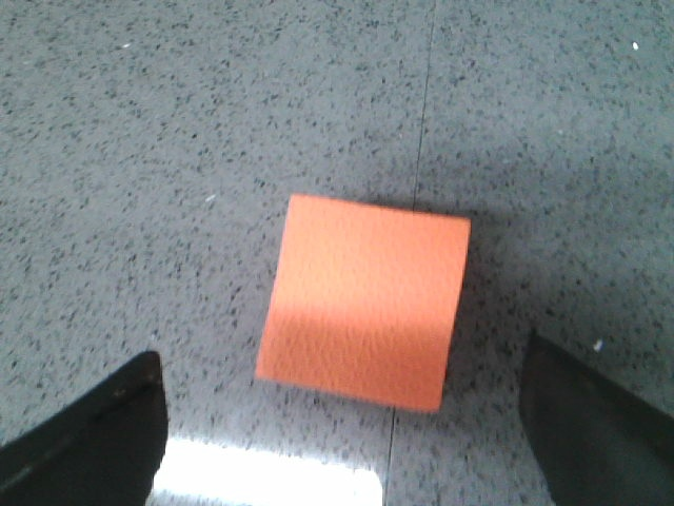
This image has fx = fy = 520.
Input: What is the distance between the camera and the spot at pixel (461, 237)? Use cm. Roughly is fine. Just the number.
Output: 17
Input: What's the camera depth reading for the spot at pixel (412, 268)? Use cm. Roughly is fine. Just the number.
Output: 17
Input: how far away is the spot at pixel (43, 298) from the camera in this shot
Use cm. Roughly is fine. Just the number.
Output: 24
